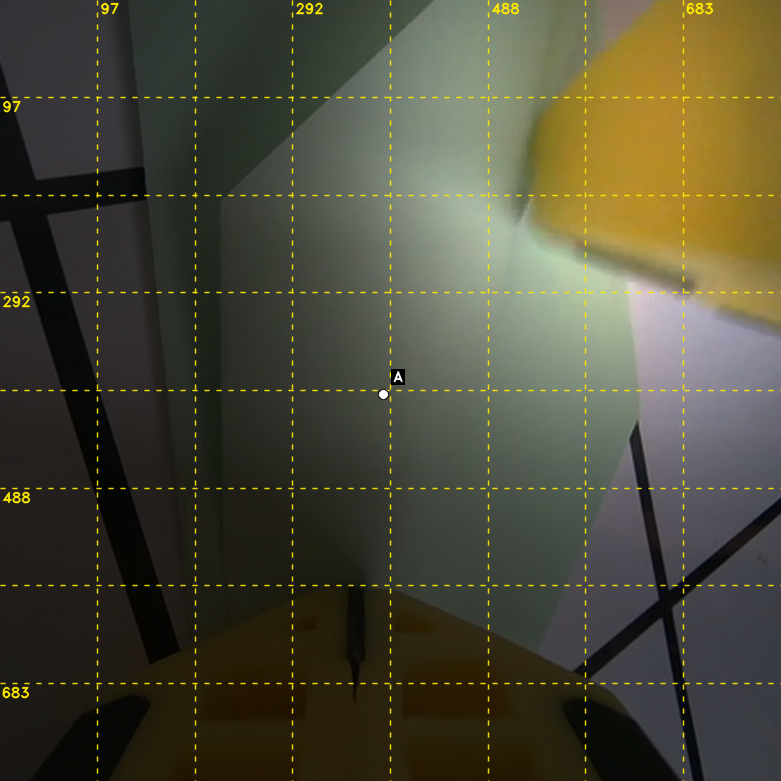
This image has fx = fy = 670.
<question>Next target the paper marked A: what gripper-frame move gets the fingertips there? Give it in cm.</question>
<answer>Right by 0.4 cm; up by 2.7 cm; forward by 1.8 cm</answer>
